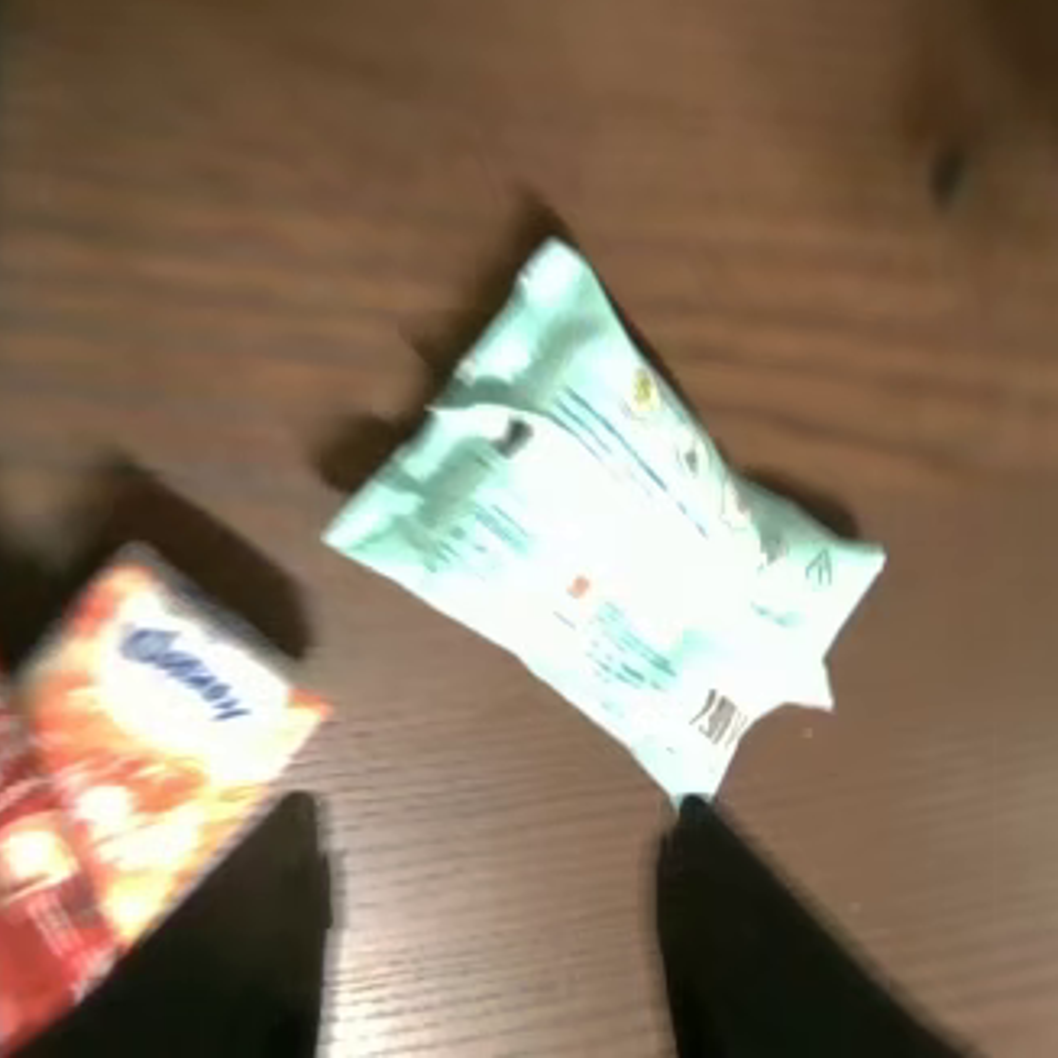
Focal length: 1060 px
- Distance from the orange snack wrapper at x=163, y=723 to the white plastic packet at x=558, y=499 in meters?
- Around 0.091 metres.
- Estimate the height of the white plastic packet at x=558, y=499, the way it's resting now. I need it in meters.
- It's 0.034 metres tall.
